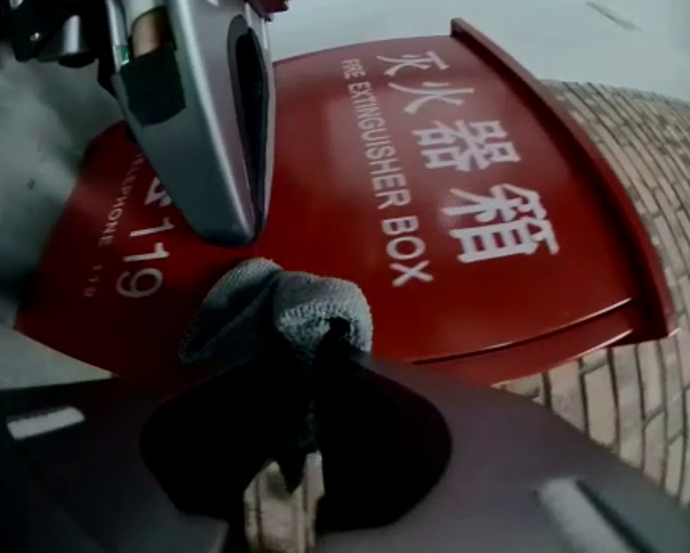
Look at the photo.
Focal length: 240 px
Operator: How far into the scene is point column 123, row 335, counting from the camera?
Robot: 5.1 inches
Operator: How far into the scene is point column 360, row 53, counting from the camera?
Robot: 7.4 inches
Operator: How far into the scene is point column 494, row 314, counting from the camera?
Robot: 4.3 inches
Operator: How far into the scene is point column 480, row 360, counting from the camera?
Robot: 4.1 inches
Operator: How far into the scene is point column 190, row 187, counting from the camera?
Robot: 2.4 inches
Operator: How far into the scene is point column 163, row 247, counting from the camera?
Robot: 5.8 inches
